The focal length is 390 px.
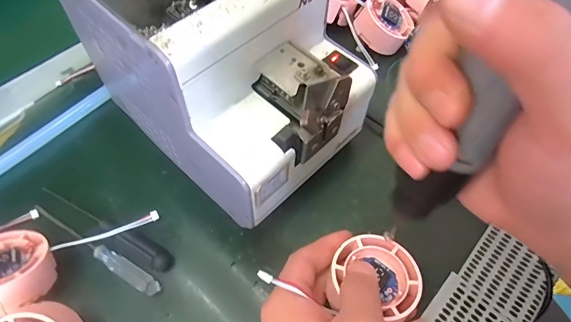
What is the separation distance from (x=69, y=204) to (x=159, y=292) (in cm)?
10.4

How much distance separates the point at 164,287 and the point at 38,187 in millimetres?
136

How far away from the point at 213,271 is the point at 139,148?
0.406 ft

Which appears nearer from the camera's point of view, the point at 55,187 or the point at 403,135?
the point at 403,135

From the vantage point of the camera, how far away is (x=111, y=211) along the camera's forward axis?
29.6 cm

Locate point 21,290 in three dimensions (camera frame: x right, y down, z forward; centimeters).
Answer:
(-16.2, 7.9, 24.0)

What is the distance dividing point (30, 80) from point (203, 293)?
0.269m

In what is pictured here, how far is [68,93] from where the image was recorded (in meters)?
0.352

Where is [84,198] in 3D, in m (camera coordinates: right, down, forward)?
(-0.156, 0.029, 0.305)

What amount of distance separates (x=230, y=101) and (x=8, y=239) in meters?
0.178

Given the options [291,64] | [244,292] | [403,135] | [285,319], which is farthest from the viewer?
[244,292]

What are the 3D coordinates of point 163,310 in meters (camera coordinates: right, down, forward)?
(-0.082, 0.100, 0.263)

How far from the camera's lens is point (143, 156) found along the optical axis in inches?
12.57

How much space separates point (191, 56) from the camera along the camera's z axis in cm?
19.5

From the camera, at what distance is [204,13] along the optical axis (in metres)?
0.201

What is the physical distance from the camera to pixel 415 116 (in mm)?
149

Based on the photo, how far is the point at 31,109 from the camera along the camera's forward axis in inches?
13.66

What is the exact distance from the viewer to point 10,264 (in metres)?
0.247

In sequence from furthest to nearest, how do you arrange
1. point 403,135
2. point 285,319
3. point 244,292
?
point 244,292
point 285,319
point 403,135

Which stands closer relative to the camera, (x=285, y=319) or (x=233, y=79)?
(x=285, y=319)

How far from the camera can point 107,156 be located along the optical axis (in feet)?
1.061

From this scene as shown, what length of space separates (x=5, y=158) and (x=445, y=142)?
1.112 ft

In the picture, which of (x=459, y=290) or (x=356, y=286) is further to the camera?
(x=459, y=290)
